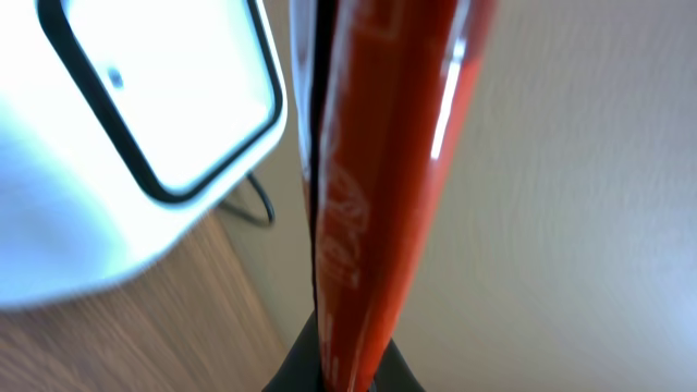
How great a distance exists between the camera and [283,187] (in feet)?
0.85

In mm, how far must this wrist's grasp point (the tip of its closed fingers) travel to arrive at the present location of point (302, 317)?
267

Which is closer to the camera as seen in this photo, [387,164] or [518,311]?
[387,164]

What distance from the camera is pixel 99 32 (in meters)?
0.09

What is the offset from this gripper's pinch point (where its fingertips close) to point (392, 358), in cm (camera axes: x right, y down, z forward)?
(0.9, -0.4, -2.9)

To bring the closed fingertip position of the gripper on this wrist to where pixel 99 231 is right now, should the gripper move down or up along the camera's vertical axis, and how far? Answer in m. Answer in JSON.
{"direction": "up", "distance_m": 0.025}

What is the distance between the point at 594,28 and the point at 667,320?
307mm

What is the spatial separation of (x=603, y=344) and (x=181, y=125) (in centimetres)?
43.9

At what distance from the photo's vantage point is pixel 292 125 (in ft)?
0.75

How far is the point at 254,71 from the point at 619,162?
0.803 ft

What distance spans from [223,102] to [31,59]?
0.197 ft

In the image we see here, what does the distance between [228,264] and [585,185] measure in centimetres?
27.4

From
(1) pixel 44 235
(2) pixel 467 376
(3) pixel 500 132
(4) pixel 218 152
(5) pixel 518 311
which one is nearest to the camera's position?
(1) pixel 44 235

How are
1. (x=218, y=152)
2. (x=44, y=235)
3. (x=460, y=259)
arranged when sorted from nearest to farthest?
(x=44, y=235), (x=218, y=152), (x=460, y=259)

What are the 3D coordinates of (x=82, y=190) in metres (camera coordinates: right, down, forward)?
(-0.067, -0.001, 0.089)

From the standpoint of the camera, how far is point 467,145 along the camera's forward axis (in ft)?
0.77

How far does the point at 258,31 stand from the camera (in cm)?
14.9

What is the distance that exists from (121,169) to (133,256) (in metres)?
0.03

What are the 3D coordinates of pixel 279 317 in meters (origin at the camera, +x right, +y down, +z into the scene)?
(-0.064, 0.119, 0.344)

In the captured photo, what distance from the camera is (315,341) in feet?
0.23

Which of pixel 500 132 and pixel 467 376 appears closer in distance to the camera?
pixel 500 132

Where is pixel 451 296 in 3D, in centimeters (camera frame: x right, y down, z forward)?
(9.7, 9.3, 32.3)

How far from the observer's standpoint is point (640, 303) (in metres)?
0.32

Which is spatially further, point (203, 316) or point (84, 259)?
point (203, 316)

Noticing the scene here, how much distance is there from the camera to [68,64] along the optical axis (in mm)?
84

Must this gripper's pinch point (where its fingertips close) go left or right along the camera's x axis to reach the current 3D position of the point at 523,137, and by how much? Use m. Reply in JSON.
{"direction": "right", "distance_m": 0.117}

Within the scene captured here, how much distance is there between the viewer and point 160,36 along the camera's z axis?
0.11 metres
